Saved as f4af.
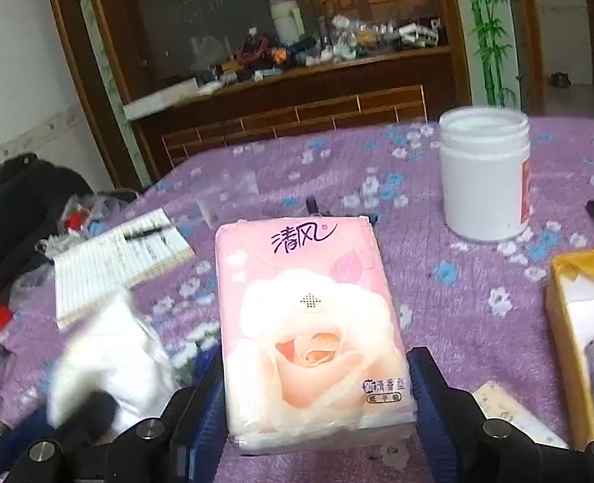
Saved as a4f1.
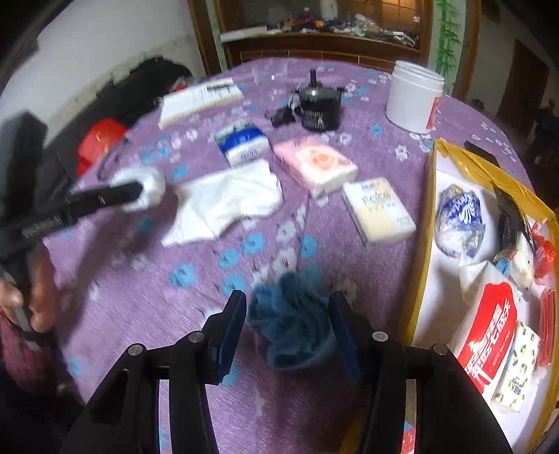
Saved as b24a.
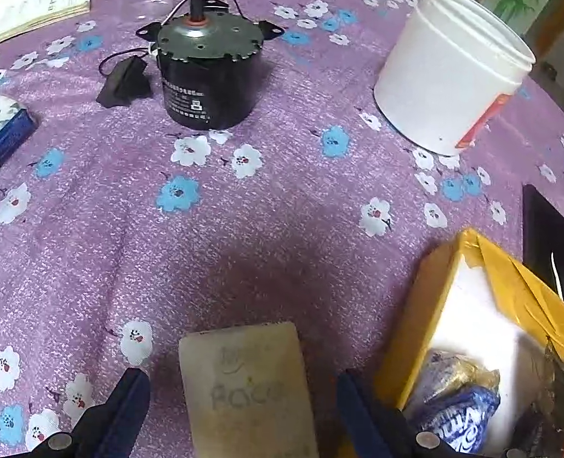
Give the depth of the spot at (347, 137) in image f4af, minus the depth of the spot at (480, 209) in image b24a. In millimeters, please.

402 mm

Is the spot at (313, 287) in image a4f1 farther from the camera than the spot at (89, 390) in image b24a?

Yes

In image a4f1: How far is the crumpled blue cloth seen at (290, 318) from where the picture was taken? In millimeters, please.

126 mm

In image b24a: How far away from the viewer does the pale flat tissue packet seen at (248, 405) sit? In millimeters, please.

111 mm

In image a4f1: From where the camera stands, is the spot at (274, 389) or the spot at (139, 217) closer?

The spot at (274, 389)

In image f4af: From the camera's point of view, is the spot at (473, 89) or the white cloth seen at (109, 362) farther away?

The spot at (473, 89)

